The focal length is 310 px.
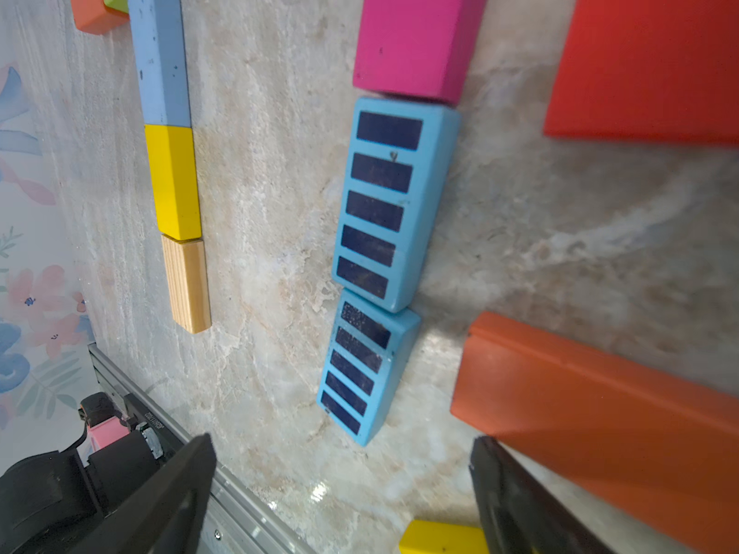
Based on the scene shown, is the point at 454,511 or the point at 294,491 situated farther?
the point at 294,491

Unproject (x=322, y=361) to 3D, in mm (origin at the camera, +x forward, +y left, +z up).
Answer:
(152, 24, -39)

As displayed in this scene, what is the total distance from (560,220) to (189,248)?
19.1 cm

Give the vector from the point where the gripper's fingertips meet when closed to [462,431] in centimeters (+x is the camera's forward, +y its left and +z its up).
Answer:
(2.1, -4.0, -0.2)

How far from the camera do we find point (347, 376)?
12.3 centimetres

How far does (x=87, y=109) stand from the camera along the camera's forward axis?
266 mm

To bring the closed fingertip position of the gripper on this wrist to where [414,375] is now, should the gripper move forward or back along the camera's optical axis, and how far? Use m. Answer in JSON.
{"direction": "forward", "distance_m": 0.028}

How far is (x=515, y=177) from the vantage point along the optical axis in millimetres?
88

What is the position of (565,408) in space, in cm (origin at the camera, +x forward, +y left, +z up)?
(8.0, -4.8, -3.0)

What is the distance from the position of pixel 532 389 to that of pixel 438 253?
45 millimetres

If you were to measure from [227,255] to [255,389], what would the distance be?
0.083m

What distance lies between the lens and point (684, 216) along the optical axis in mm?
72

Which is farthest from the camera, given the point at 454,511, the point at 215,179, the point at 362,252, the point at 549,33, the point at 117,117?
the point at 117,117

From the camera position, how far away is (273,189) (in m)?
0.145

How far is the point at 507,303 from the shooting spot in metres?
0.097

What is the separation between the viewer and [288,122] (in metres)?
0.130

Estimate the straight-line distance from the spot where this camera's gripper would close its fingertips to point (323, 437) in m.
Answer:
0.080

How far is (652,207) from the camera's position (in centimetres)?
7.4

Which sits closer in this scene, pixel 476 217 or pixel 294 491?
pixel 476 217

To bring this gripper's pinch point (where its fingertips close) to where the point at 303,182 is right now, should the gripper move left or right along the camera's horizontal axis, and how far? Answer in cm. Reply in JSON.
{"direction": "left", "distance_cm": 2.3}

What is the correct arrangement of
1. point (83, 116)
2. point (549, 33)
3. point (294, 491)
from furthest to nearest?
1. point (83, 116)
2. point (294, 491)
3. point (549, 33)

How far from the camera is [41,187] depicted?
0.457 meters

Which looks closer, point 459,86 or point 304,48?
point 459,86

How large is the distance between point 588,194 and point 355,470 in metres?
0.148

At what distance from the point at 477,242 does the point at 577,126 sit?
3.8 cm

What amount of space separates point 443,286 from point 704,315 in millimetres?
59

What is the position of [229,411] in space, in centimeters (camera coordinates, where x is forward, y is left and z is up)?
(22.9, 10.7, -9.5)
